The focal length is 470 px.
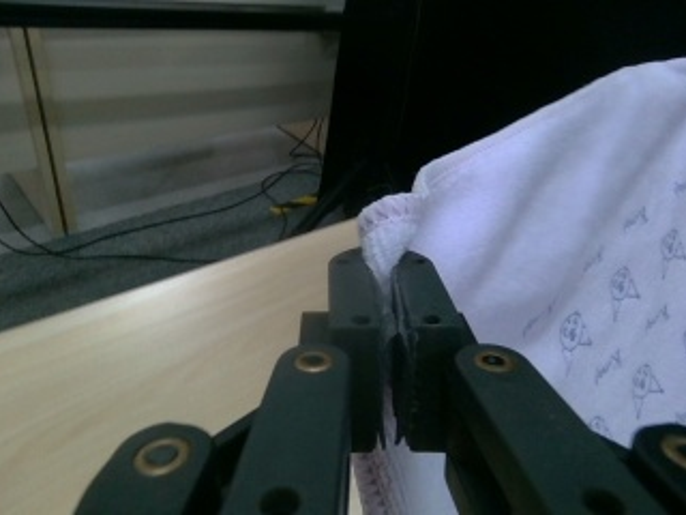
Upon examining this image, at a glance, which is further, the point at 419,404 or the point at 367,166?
the point at 367,166

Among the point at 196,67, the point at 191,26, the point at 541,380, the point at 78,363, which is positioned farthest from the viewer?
the point at 196,67

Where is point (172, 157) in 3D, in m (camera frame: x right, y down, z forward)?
(-0.695, -0.406, 1.866)

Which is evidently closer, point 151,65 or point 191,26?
point 191,26

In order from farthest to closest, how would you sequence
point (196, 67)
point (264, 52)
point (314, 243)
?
point (264, 52) > point (196, 67) > point (314, 243)

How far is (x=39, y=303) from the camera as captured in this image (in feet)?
3.825

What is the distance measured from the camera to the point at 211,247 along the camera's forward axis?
148.7 cm

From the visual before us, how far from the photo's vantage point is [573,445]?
5.5cm

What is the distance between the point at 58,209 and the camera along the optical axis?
1.332 metres

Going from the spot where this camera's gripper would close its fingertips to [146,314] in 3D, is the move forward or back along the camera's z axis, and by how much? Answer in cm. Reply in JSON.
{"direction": "forward", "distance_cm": 27.7}

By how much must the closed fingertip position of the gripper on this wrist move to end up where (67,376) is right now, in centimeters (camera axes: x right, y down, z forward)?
(-20.8, 8.0, 21.7)

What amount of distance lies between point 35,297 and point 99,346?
102.6cm

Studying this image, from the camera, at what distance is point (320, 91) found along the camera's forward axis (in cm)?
185.7

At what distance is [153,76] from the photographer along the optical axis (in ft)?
4.360

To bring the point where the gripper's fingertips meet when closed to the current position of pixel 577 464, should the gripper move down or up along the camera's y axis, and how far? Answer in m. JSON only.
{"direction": "down", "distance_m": 0.017}

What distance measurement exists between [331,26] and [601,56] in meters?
0.665

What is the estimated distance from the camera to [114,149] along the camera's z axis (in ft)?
4.477

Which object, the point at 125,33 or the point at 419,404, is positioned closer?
the point at 419,404

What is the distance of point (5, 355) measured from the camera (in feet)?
1.093

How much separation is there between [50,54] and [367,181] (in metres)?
0.957

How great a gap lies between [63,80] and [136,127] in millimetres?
246

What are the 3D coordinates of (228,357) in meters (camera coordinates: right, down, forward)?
(-0.093, 0.080, 0.372)

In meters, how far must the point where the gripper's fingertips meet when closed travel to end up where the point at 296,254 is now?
0.389

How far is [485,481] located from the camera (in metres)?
0.066

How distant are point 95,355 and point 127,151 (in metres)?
1.218

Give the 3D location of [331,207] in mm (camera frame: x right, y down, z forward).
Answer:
(-41, -171, 1579)

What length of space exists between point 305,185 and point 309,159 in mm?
236
